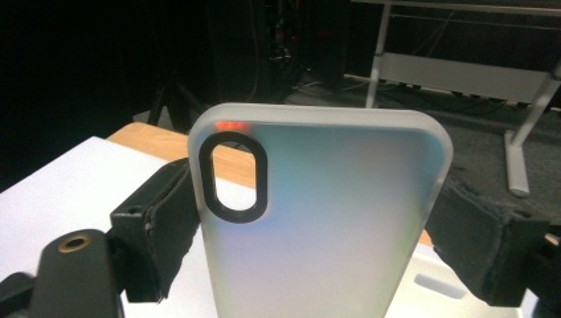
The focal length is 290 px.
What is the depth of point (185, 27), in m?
1.348
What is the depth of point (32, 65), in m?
0.992
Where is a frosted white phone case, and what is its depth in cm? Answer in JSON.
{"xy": [324, 225], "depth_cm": 8.7}
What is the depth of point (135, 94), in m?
1.421
